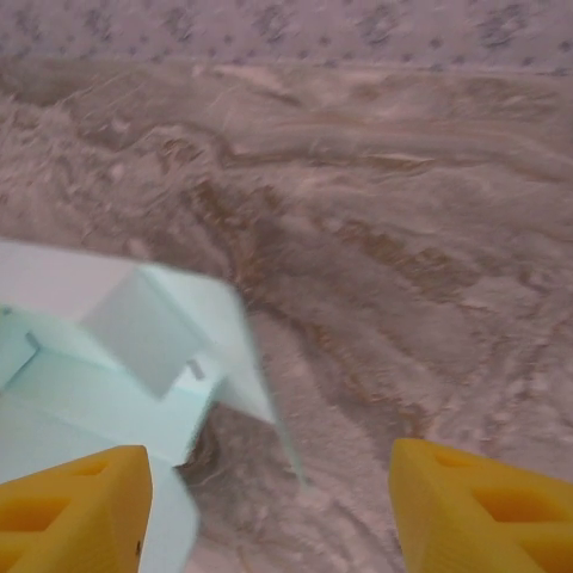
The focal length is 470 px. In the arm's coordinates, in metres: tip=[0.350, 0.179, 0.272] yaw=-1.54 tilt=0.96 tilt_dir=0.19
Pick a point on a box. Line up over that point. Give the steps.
Box: pixel (109, 346)
Going straight down, the gripper lands at: (352, 517)
Gap right in the image ≈ -0.074 m
Gap up in the image ≈ 0.053 m
Image right, in the arm's axes = (cos(yaw), sin(yaw)) = (cos(-1.54), sin(-1.54)) = (0.031, -1.000)
Image up, in the arm's axes = (-sin(yaw), cos(yaw)) = (1.000, 0.031)
Move = gap right · image right + gap up · image up = -0.074 · (0.031, -1.000) + 0.053 · (1.000, 0.031) = (0.051, 0.076) m
Goal = tip + move = (0.350, 0.179) + (0.051, 0.076) = (0.401, 0.255) m
Distance to move = √(0.051² + 0.076²) = 0.092 m
Lined up before moving (within 0.02 m)? 0.092 ≥ 0.02, so no
